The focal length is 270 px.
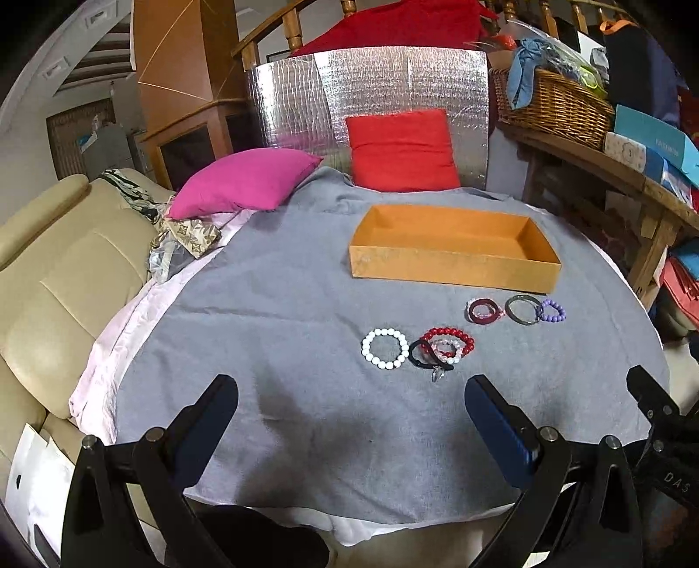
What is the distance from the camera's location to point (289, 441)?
0.268 m

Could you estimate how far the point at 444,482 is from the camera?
0.215 metres

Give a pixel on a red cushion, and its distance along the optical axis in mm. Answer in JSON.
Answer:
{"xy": [402, 149], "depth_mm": 890}

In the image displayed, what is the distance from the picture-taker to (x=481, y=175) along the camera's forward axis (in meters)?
1.022

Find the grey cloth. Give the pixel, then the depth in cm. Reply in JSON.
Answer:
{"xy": [283, 314], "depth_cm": 42.7}

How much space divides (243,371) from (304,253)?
0.304 meters

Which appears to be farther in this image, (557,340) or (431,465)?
(557,340)

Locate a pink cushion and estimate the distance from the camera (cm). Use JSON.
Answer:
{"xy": [244, 181], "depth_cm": 59.2}

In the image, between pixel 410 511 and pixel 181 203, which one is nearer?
pixel 410 511

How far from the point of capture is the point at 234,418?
291mm

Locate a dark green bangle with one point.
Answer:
(524, 309)

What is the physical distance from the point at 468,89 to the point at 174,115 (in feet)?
3.953

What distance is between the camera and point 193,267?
25.49 inches

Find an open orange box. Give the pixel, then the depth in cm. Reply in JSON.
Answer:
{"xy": [454, 261], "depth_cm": 39.7}

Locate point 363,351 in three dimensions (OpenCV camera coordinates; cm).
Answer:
(1.8, 6.7, 33.9)

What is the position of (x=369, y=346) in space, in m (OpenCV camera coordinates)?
(0.026, 0.061, 0.346)

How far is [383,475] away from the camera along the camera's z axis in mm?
232

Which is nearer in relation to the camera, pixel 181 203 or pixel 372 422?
pixel 372 422

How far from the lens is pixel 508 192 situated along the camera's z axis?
42.49 inches

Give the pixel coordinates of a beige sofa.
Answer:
(53, 271)

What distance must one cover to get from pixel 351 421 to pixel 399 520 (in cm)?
12.7

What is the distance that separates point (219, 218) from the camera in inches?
28.36

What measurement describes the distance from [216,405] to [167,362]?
391mm
